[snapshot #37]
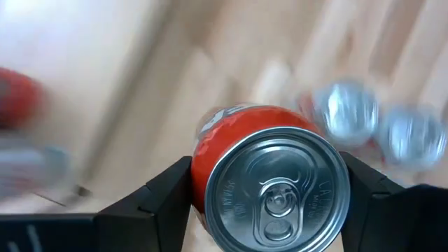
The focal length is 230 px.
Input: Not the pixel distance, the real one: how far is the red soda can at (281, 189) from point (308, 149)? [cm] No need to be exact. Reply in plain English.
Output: The distance separating the red soda can at (281, 189) and point (308, 149) is roughly 2 centimeters.
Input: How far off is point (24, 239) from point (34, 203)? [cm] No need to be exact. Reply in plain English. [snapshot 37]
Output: The estimated distance from point (24, 239) to point (34, 203) is 34 centimeters.
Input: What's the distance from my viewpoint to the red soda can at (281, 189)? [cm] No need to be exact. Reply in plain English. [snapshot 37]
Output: From where the picture was taken, the red soda can at (281, 189) is about 8 centimeters away.
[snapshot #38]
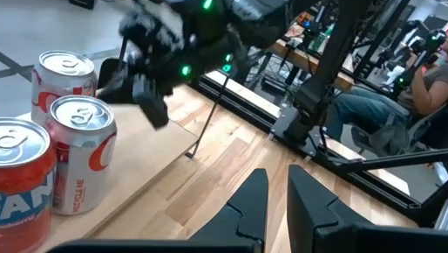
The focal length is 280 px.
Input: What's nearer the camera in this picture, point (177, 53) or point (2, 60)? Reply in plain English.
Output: Weighing point (177, 53) against point (2, 60) for camera distance, the nearer is point (177, 53).
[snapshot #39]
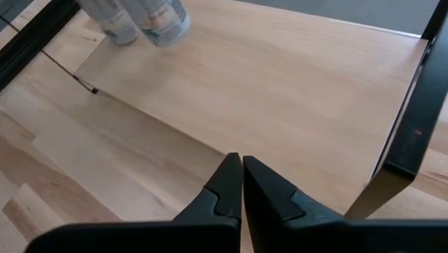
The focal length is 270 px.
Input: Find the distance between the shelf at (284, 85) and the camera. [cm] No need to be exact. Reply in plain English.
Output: From the viewpoint of this photo, the shelf at (284, 85) is 29 centimeters away.
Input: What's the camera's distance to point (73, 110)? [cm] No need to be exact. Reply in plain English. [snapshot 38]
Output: The range from the camera to point (73, 110) is 28 centimeters.
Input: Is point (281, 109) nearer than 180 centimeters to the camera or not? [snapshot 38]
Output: yes
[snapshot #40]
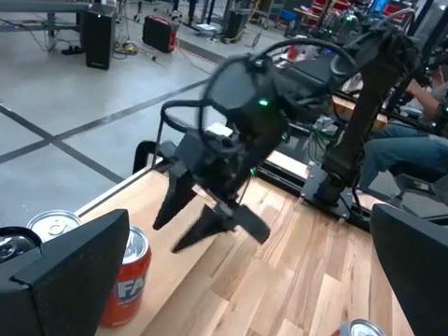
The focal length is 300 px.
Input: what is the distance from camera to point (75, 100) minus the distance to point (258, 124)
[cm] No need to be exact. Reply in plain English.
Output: Point (75, 100) is farther from the camera than point (258, 124) by 233 centimeters.
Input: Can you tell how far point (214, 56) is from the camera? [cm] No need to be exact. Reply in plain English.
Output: In this image, the depth of point (214, 56) is roughly 481 centimeters.
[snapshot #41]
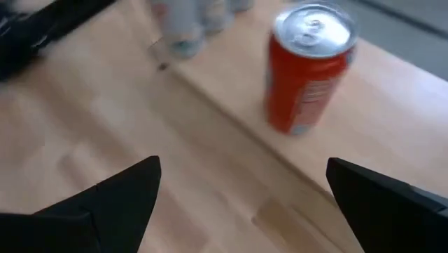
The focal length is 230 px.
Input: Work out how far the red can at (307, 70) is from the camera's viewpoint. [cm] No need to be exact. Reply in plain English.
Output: The scene depth at the red can at (307, 70) is 16 centimeters.
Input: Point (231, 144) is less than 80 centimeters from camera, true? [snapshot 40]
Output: yes
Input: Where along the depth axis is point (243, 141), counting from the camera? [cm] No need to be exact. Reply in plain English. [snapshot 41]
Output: Point (243, 141) lies at roughly 31 centimeters from the camera.
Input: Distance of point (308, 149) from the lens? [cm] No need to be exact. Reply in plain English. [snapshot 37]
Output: Relative to the camera, point (308, 149) sits at a depth of 8 centimeters.
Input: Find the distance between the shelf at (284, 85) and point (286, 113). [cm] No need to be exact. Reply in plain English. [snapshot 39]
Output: The actual distance between the shelf at (284, 85) and point (286, 113) is close to 3 centimeters.
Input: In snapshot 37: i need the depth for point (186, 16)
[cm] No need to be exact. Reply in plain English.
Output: From the lens, point (186, 16) is about 33 centimeters away.
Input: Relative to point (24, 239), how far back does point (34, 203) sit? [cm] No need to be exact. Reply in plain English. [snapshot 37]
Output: Point (34, 203) is farther from the camera than point (24, 239) by 25 centimeters.
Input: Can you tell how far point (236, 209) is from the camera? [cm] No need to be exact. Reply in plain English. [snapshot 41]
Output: In camera coordinates, point (236, 209) has a depth of 27 centimeters.
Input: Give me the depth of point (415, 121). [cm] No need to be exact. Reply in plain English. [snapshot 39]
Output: The depth of point (415, 121) is 10 centimeters.
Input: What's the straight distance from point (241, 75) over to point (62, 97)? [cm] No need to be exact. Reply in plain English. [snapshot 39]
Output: The 3D distance between point (241, 75) and point (62, 97) comes to 32 centimeters.
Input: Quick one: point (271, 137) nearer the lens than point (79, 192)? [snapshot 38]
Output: no
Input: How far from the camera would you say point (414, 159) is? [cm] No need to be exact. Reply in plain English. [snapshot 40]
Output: The distance from the camera to point (414, 159) is 172 centimeters.
